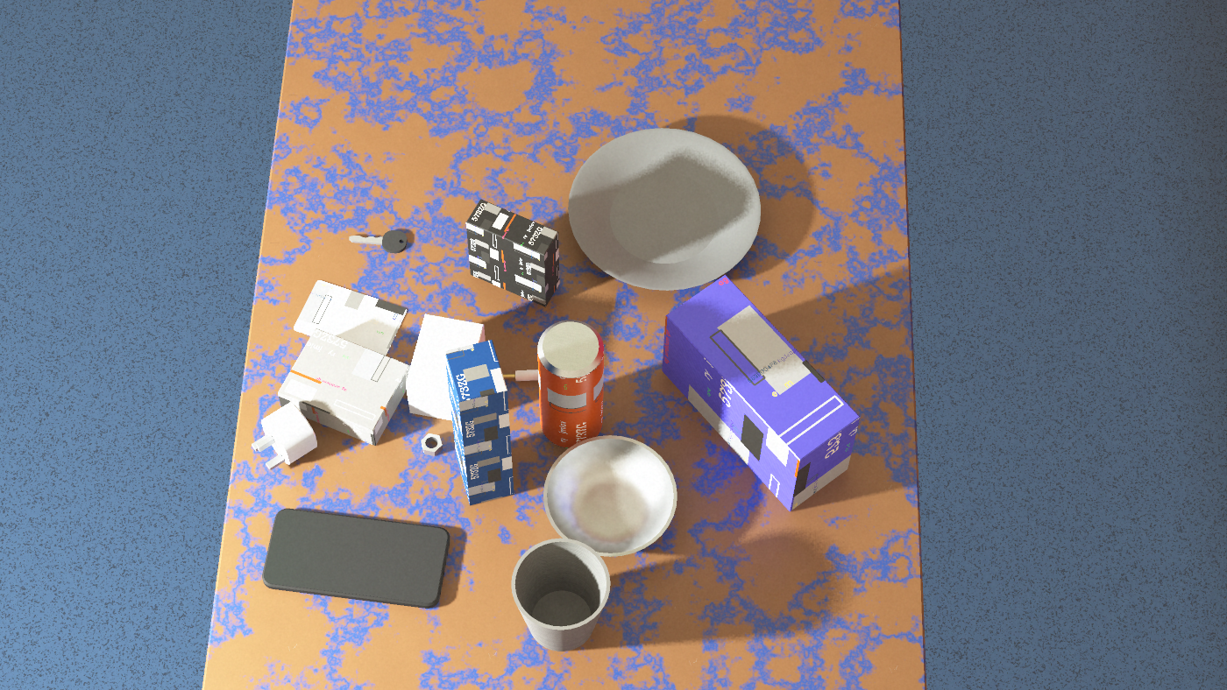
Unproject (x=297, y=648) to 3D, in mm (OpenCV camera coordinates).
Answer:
(-254, 244, 1754)

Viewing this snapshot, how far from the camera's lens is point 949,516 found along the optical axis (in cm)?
272.9

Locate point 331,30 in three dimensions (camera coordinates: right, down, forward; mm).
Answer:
(-265, -297, 2055)

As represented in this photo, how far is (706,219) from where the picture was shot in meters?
1.952

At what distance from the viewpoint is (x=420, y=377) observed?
181.4 cm

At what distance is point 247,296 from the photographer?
2.872m

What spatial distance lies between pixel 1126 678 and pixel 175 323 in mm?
1284

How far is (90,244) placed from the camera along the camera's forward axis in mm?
2908

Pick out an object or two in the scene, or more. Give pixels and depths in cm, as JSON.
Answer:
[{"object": "can", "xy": [570, 383], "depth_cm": 173.7}, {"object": "charger", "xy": [287, 435], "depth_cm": 180.1}]

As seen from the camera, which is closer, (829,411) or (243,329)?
(829,411)

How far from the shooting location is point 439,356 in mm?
1824

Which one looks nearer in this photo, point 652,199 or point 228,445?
point 652,199

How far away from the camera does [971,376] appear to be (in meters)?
2.826

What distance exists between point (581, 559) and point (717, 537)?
13.3cm

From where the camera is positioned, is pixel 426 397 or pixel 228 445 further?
pixel 228 445

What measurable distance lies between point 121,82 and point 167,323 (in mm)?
399

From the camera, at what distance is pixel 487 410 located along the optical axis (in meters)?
1.678

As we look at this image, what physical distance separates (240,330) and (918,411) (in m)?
0.885
